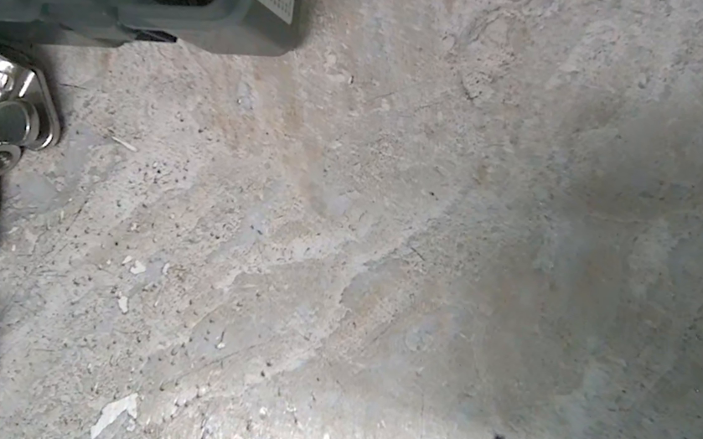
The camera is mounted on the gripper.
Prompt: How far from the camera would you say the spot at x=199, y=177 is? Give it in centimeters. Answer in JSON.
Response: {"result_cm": 20.0}

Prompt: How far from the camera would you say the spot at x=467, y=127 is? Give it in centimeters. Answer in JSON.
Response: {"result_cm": 17.0}

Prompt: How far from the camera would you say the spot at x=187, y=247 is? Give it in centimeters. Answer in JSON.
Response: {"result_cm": 20.1}

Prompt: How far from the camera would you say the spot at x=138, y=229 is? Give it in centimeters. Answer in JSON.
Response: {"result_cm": 20.8}

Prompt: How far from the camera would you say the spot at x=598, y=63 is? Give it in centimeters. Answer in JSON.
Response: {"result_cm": 15.8}

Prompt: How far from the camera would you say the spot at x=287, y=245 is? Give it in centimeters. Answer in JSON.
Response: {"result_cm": 18.9}

